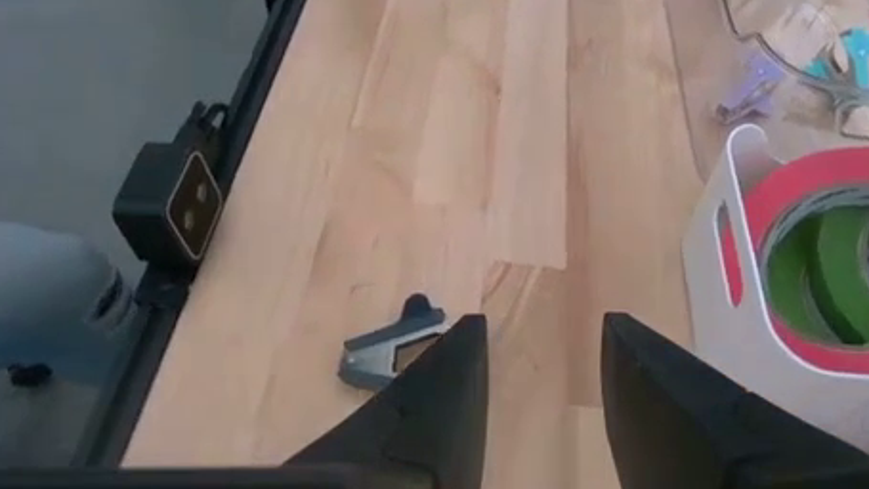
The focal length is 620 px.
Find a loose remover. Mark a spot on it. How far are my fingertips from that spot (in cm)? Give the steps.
Where the fingertips would meet: at (551, 340), depth ~ 10.9 cm
Loose remover: at (386, 344), depth ~ 29.6 cm
Ahead = object depth - fingertip depth = 29.6 - 10.9 = 18.7 cm
Right of the fingertips ~ -6.1 cm
Down from the fingertips ~ 3.4 cm
Total distance = sqrt(ahead**2 + right**2 + down**2) = sqrt(18.7**2 + (-6.1)**2 + 3.4**2) = 20.0 cm
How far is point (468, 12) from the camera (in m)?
0.474
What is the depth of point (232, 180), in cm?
35.9
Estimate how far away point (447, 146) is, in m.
0.395
